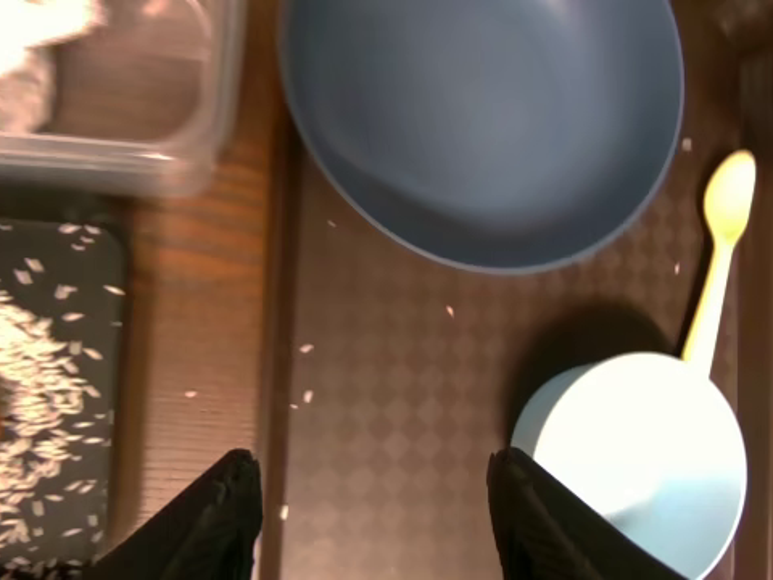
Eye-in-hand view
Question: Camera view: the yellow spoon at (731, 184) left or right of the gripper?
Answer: right

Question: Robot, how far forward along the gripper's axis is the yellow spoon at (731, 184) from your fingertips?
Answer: 238 mm

